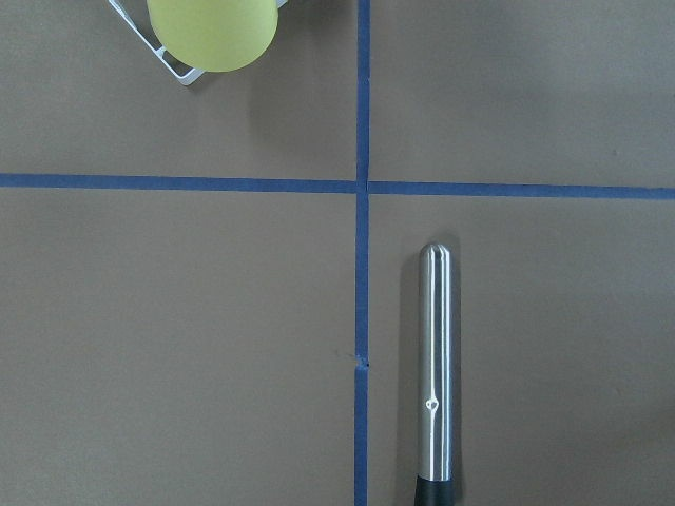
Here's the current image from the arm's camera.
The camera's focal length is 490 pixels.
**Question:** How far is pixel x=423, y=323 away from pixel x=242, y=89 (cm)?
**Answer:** roughly 22.4 cm

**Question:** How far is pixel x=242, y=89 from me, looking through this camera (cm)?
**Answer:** Pixel x=242, y=89 sits about 37.2 cm away.

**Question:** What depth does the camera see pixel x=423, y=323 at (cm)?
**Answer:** Roughly 37.0 cm from the viewpoint.

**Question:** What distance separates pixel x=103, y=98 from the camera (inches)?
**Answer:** I'd say 14.3 in.

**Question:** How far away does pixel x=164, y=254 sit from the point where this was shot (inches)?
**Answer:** The depth is 14.4 in.

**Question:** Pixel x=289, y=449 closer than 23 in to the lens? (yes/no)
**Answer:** yes

